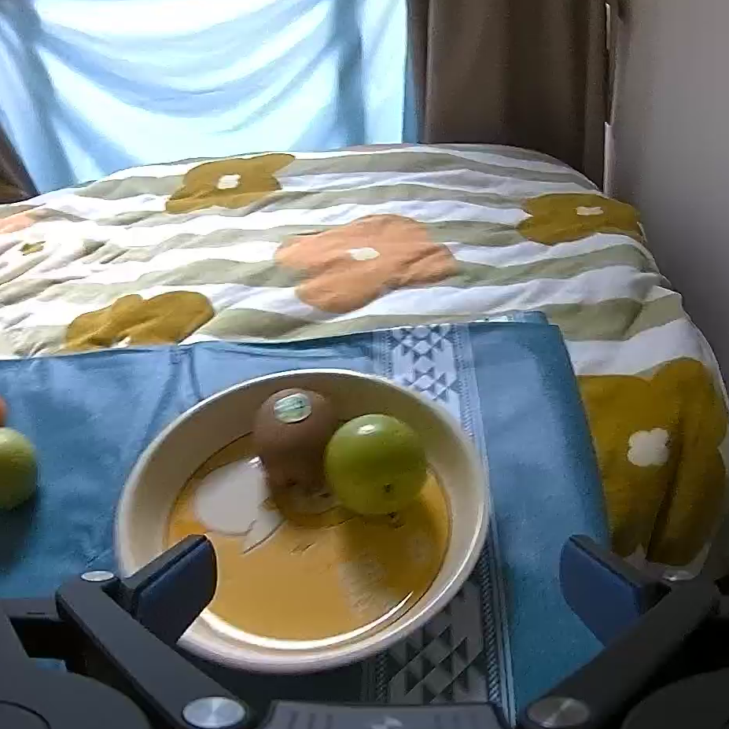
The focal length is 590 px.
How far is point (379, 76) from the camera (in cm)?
144.5
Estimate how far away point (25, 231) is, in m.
1.085
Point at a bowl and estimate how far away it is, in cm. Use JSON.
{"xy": [220, 419], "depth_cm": 36.5}
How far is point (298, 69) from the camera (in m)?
1.412
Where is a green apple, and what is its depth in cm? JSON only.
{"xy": [373, 458], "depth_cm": 30.0}
